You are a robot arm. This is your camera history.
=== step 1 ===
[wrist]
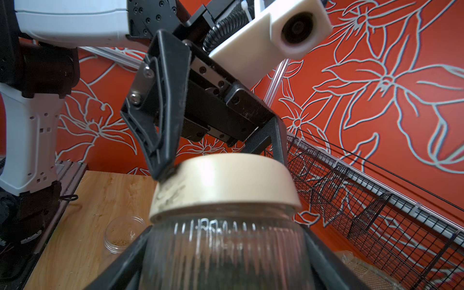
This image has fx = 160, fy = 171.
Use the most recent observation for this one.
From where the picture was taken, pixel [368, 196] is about 47.0 cm away.
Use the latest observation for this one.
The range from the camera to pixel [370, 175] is 47.5 cm.
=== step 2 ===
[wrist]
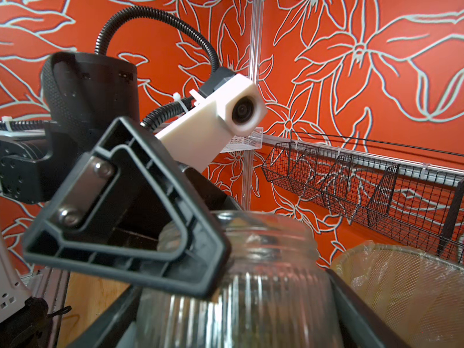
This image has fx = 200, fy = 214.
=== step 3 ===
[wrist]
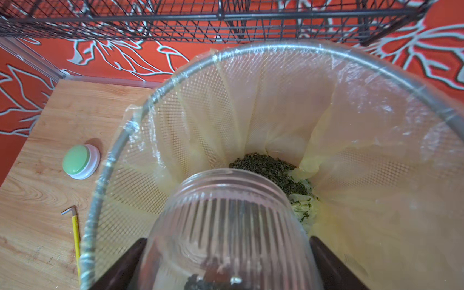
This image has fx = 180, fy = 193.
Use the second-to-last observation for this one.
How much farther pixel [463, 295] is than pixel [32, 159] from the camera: 13.1 cm.
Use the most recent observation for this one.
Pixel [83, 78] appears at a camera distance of 60.6 cm.
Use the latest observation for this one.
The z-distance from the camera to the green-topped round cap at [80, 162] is 45.8 cm.
